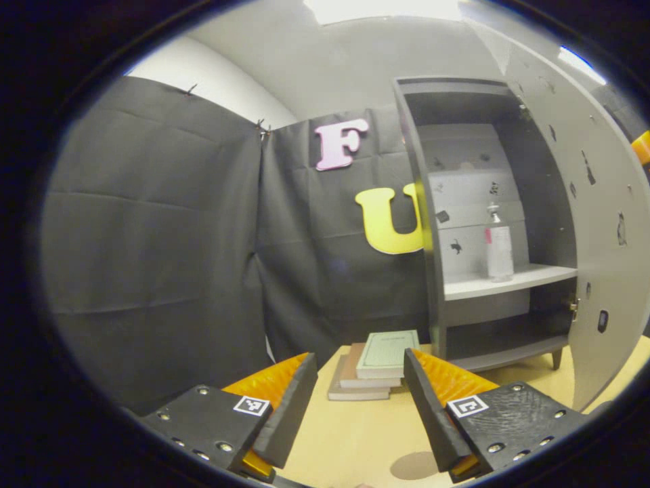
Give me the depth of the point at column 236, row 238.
95.3 cm.
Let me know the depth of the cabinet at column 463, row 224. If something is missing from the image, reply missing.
60.7 cm.
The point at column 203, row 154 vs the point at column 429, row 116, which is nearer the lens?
The point at column 429, row 116.
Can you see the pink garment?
No.
